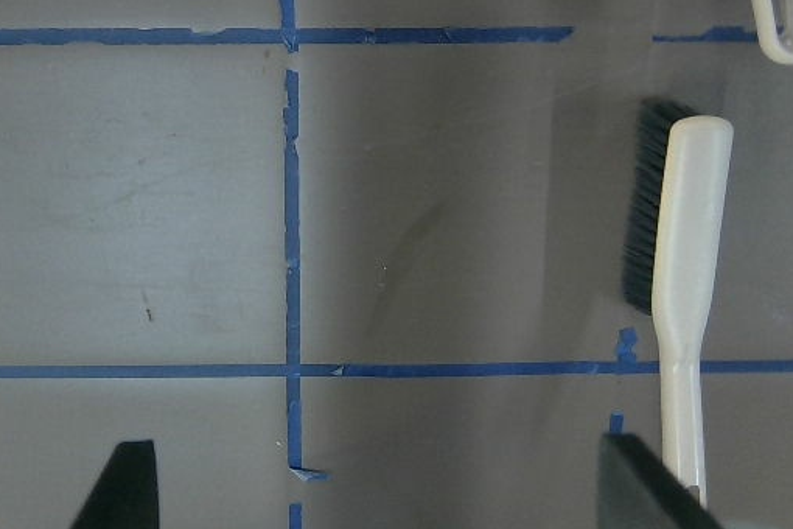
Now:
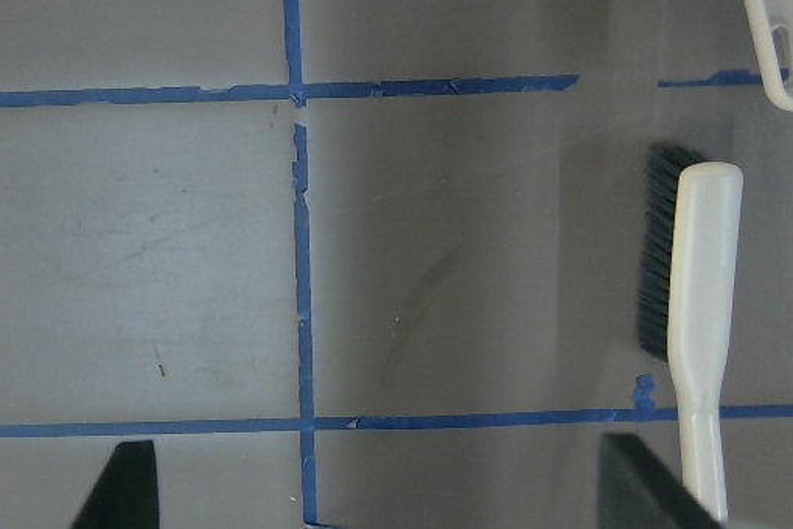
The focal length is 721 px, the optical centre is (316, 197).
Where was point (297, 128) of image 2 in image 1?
[289, 74]
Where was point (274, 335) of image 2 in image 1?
[262, 282]
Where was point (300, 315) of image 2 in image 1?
[289, 262]
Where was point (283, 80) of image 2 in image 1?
[276, 24]
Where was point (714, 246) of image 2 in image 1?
[701, 200]
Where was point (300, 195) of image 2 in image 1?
[291, 142]
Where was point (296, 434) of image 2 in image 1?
[282, 380]
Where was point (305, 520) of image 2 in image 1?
[290, 464]
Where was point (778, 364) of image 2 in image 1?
[758, 321]
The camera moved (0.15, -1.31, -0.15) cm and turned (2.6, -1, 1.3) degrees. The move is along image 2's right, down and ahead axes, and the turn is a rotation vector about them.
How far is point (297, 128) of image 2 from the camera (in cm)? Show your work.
Same point in image 1: (289, 74)
Lens distortion: small
Without the rotation = (289, 74) rotated by (-2.6, 1, -1.3) degrees = (299, 108)
Parallax in y = 108 − 128 = -20 px
Pixels from centre = 108 − 197 = -89 px
Depth = (focal length × move down − pixels from centre × move ahead) / parallax = (721 × (-1.31) − (-89) × (-0.15)) / (-20) = (-944.51 − 13.35) / (-20) = -957.86 / (-20) = 47.9 cm
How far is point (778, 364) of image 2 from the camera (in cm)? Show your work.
Same point in image 1: (758, 321)
Lens distortion: small
Without the rotation = (758, 321) rotated by (-2.6, 1, -1.3) degrees = (783, 346)
Parallax in y = 346 − 364 = -18 px
Pixels from centre = 346 − 197 = 149 px
Depth = (focal length × move down − pixels from centre × move ahead) / parallax = (721 × (-1.31) − 149 × (-0.15)) / (-18) = (-944.51 − (-22.35)) / (-18) = -922.16 / (-18) = 51.2 cm
